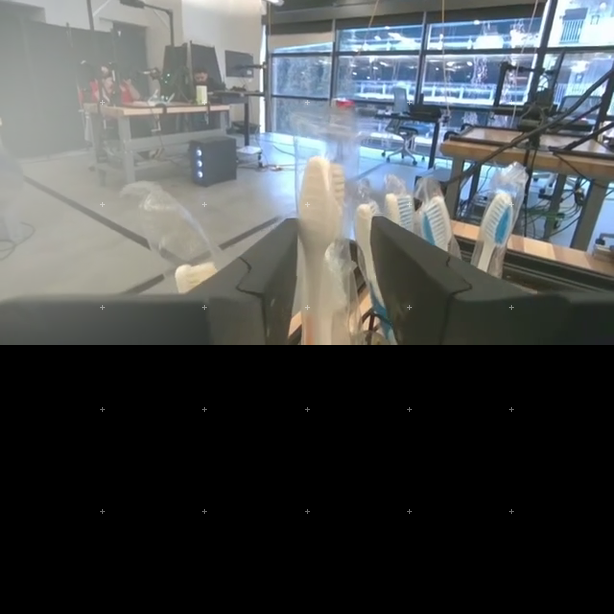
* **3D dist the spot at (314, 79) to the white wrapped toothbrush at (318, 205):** 5.20 m
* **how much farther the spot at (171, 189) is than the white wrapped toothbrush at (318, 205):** 3.13 m
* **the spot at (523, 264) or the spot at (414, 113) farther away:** the spot at (414, 113)
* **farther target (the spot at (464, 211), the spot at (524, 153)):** the spot at (464, 211)
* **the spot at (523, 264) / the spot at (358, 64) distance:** 4.56 m
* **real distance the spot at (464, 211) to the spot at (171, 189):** 2.77 m
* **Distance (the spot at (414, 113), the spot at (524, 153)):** 2.72 m
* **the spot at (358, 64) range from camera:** 4.64 m
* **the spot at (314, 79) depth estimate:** 5.06 m
